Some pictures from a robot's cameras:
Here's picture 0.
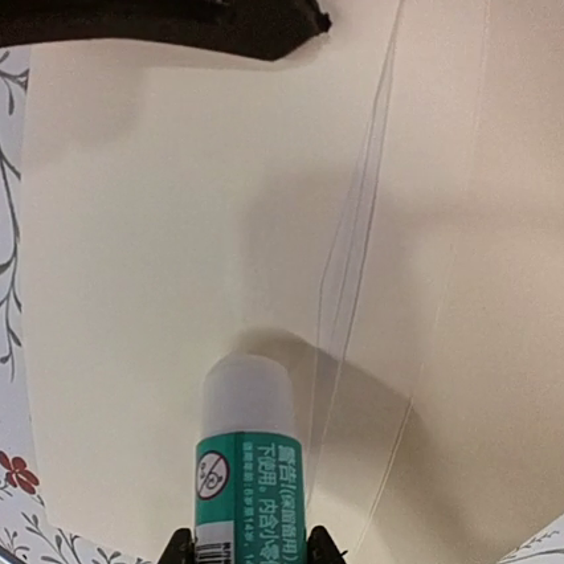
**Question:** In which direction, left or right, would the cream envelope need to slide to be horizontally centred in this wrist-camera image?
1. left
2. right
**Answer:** 2

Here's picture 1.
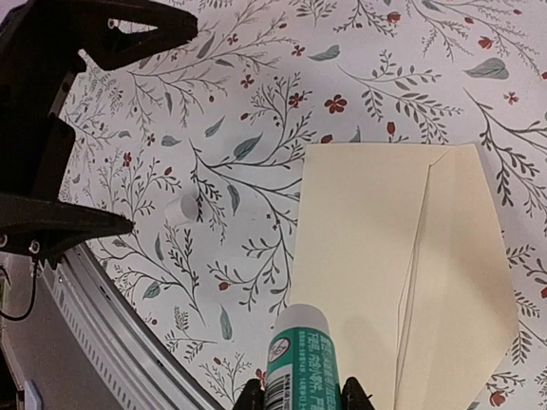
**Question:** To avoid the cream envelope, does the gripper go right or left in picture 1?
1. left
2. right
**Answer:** 1

